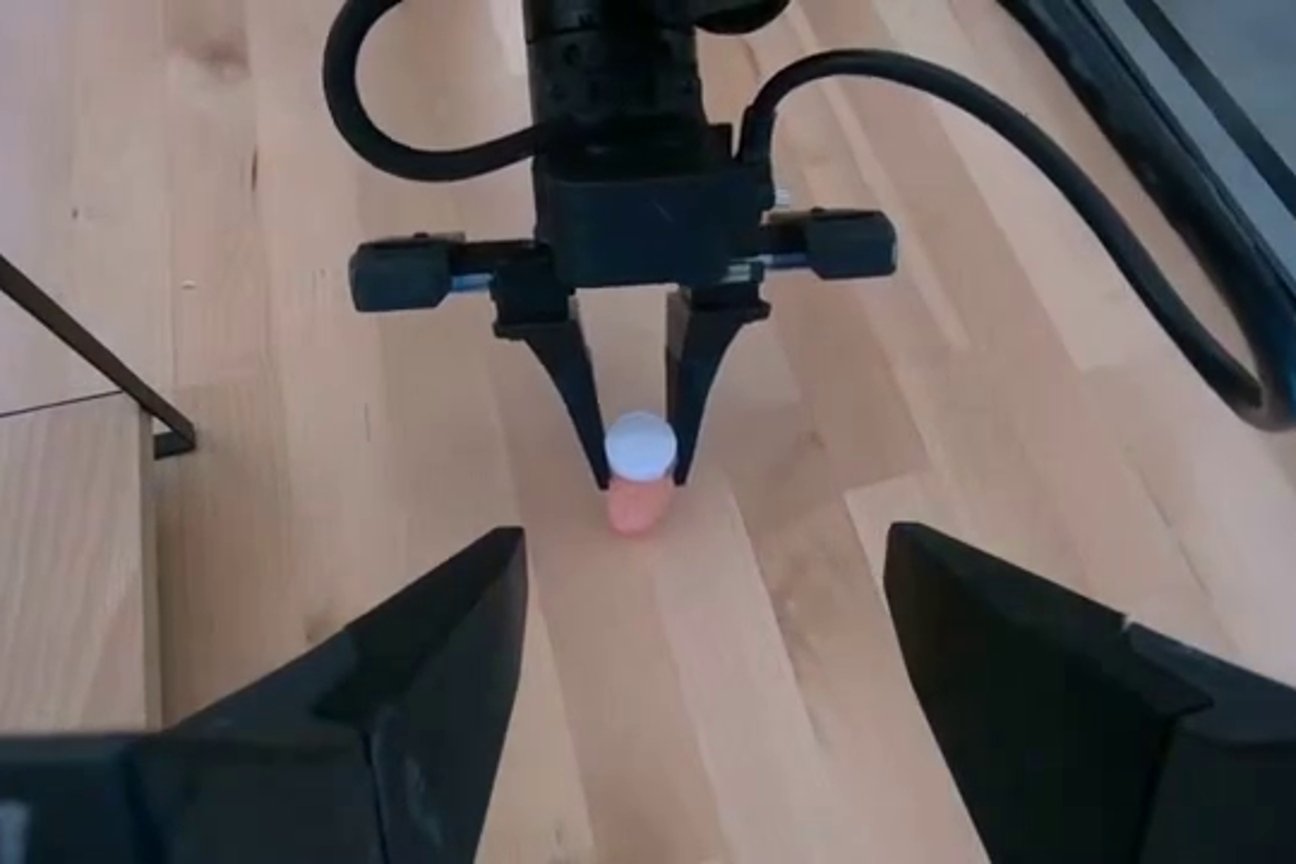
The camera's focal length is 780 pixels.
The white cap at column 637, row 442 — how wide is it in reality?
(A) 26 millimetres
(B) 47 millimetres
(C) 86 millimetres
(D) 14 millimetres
A

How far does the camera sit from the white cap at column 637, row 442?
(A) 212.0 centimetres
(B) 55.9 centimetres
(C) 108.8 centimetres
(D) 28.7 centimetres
D

